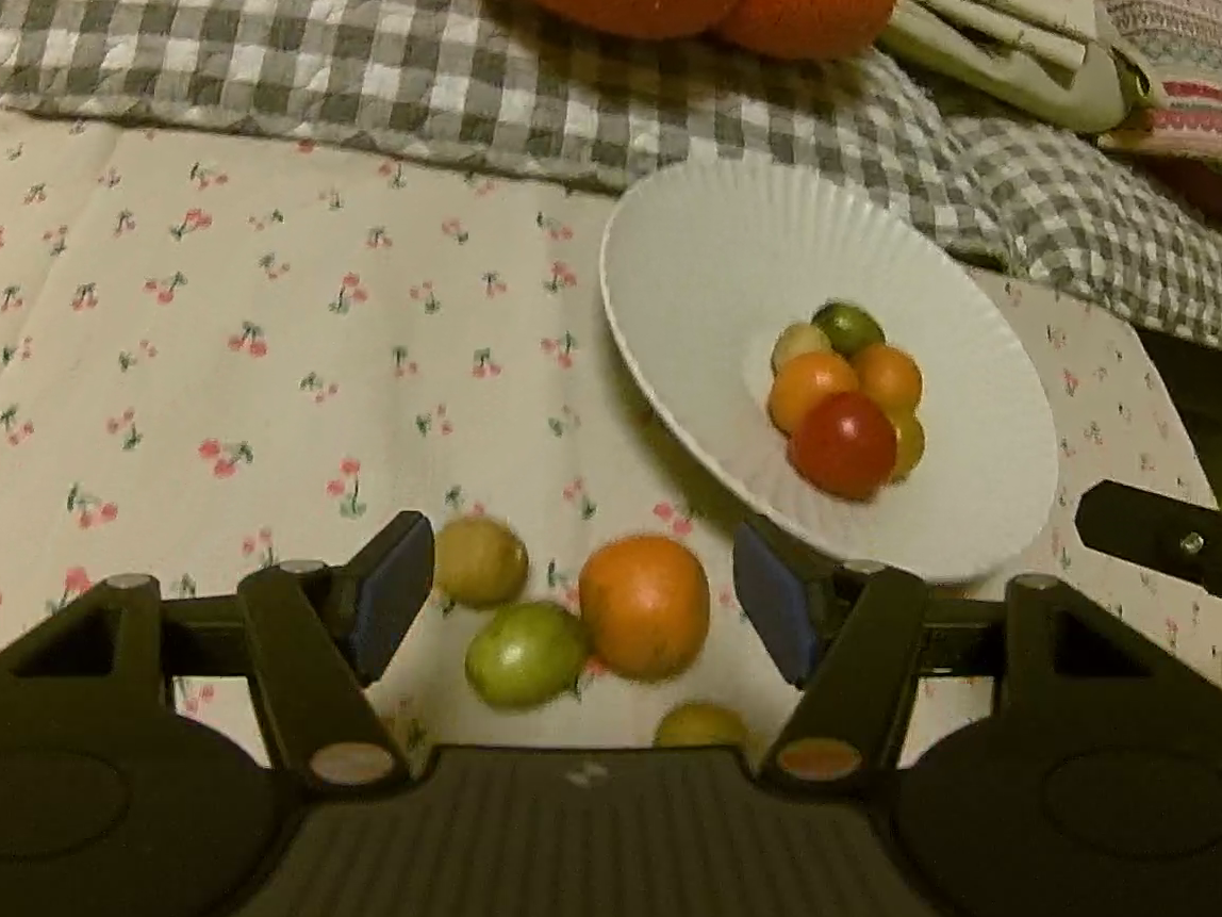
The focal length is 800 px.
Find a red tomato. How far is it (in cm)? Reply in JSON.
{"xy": [846, 442], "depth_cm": 25.4}
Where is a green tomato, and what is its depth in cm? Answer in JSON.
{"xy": [840, 322], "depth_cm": 32.4}
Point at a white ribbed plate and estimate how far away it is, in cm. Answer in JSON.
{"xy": [715, 255], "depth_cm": 33.6}
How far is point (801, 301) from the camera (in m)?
0.351
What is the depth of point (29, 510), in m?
0.192
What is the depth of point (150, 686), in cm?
6.4
